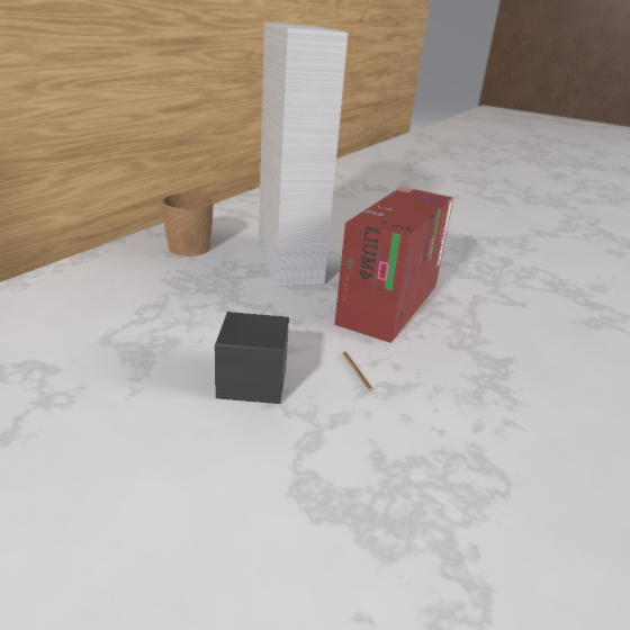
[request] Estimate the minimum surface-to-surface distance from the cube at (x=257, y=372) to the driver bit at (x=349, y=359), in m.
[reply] 0.04
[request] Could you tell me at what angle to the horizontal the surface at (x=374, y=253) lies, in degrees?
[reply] 90
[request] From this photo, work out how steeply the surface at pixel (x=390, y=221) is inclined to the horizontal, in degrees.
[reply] 0
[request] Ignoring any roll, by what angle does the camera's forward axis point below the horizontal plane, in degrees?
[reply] 29
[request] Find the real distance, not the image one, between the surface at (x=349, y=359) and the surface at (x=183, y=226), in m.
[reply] 0.22
